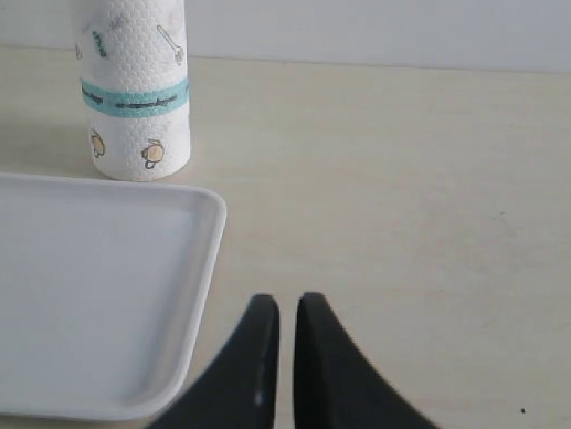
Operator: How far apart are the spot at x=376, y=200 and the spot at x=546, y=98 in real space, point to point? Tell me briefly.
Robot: ~11.6 inches
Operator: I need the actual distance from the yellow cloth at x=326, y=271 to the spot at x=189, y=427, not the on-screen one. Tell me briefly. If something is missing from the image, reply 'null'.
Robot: null
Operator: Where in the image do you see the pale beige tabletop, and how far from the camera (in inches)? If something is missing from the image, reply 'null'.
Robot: x=440, y=165, 19.2 inches
